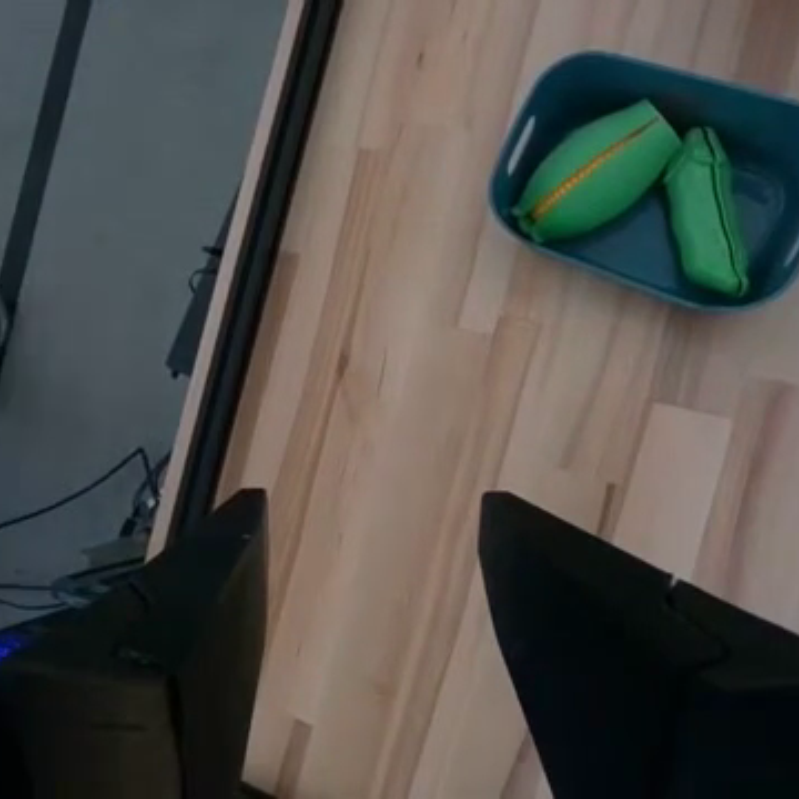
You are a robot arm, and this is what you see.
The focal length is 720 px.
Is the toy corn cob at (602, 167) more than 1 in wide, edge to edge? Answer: Yes.
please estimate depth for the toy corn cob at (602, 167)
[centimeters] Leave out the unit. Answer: 38.5
